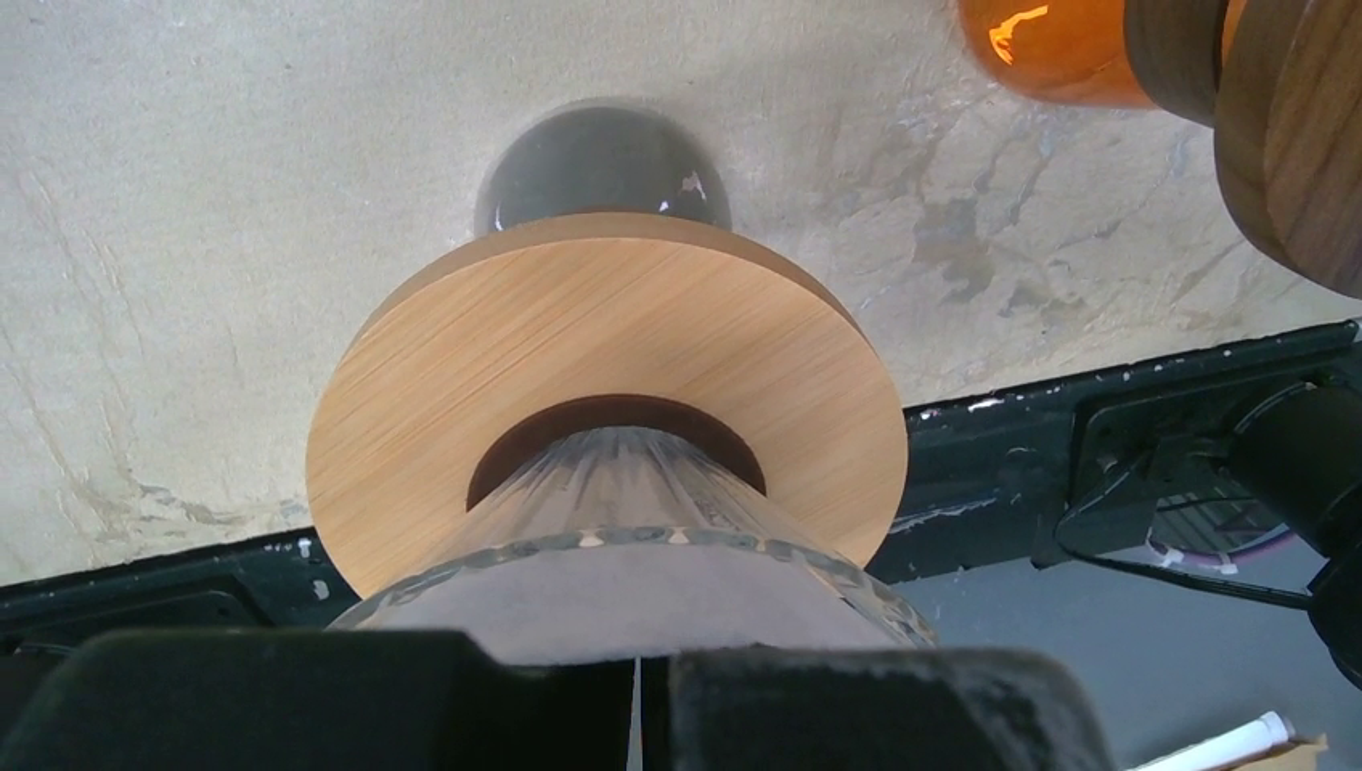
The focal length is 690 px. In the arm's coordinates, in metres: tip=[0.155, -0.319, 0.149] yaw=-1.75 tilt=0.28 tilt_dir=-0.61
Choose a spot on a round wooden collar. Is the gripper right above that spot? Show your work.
Round wooden collar: pixel (583, 305)
Going straight down, the gripper lands at: (626, 262)
Offset right in the image ≈ -0.011 m
Offset up in the image ≈ 0.052 m (measured in the arm's xy plane; from this camera angle, the point appears below the landing spot)
Image right, in the arm's axes = (cos(yaw), sin(yaw)) = (cos(-1.75), sin(-1.75)) = (-0.178, -0.984)
Image up, in the arm's axes = (-sin(yaw), cos(yaw)) = (0.984, -0.178)
Move = offset right × image right + offset up × image up = -0.011 × (-0.178, -0.984) + 0.052 × (0.984, -0.178) = (0.053, 0.002) m
Goal = tip + move = (0.155, -0.319) + (0.053, 0.002) = (0.208, -0.317) m
Distance to move = √(0.053² + 0.002²) = 0.053 m
Lined up (within 0.02 m)? 0.053 ≥ 0.02, so no
